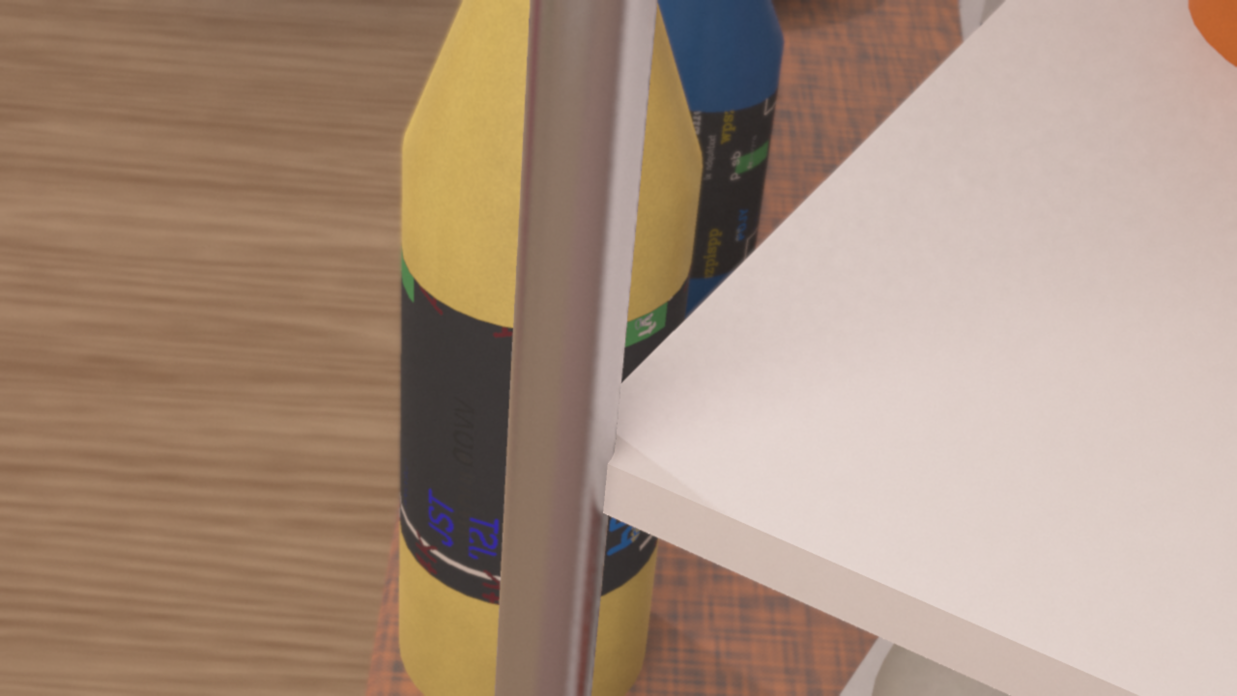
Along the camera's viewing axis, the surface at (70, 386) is 1.58 metres out.
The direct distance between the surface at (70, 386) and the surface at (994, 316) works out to 1.41 metres.
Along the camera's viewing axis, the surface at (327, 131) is 1.94 metres out.
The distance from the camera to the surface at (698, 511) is 0.23 metres.
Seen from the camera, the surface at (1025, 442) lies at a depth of 0.24 metres.
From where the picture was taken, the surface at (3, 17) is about 2.09 metres away.
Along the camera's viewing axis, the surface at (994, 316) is 0.26 metres out.
